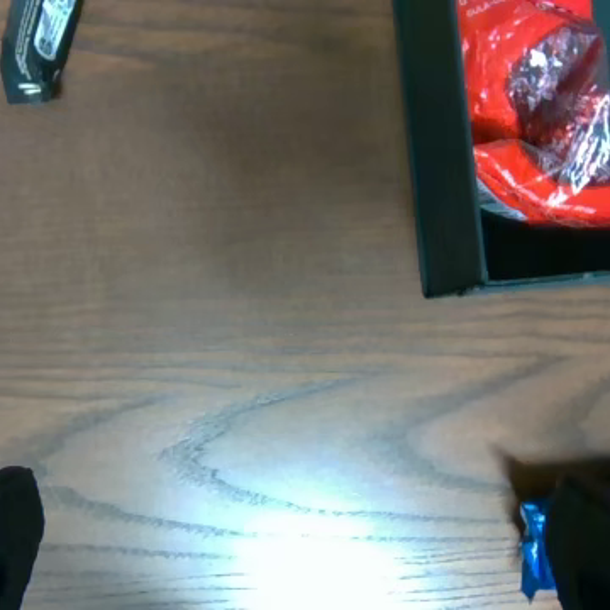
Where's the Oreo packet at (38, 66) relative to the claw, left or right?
left
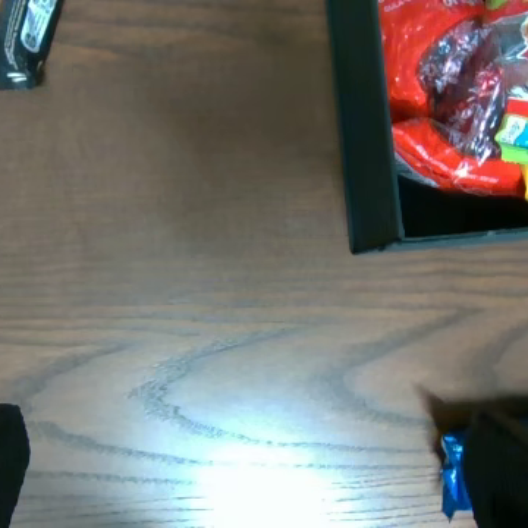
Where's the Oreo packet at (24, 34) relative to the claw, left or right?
left
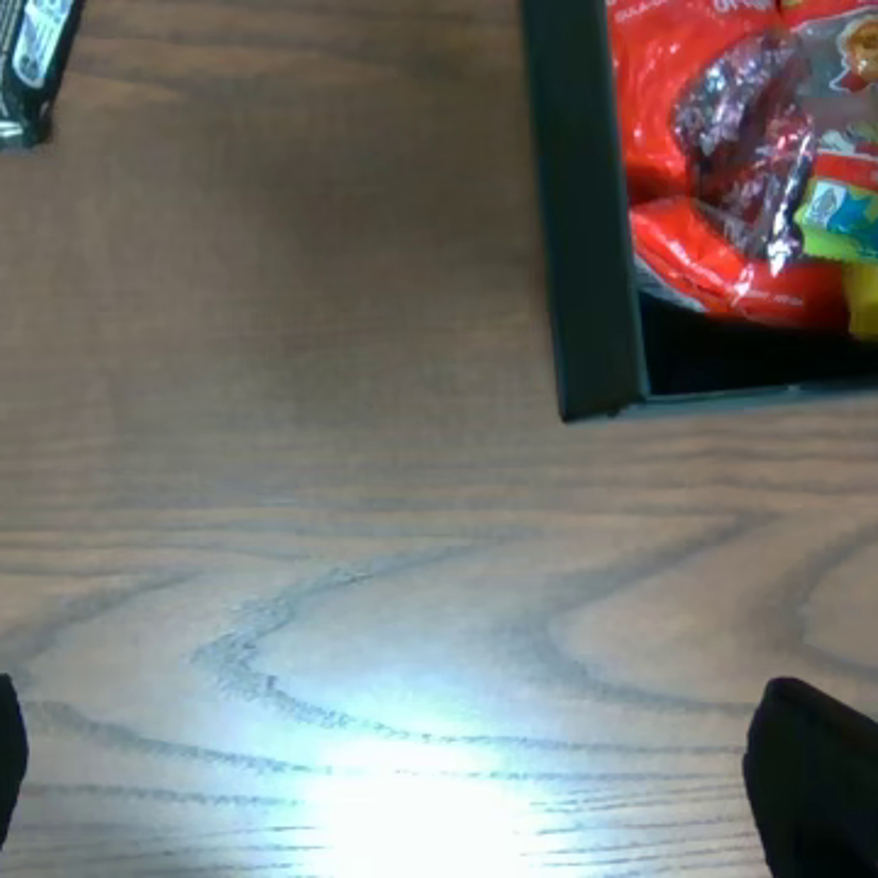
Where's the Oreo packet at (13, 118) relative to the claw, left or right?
left
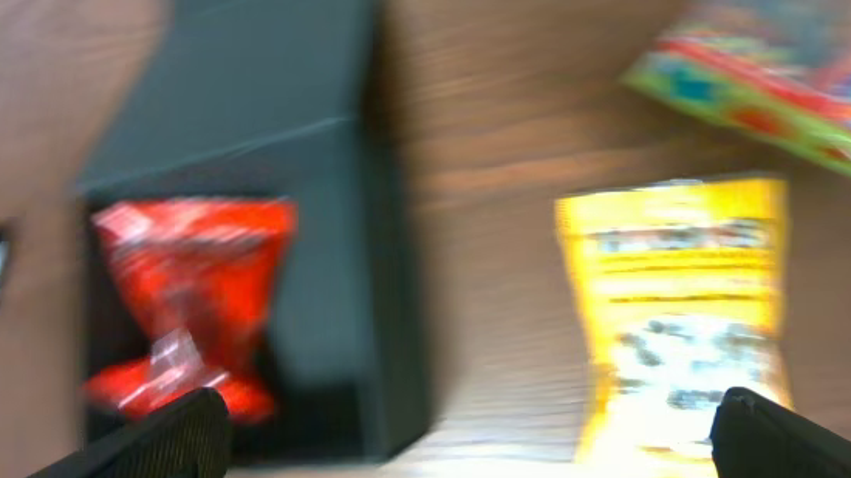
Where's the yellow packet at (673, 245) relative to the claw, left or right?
right
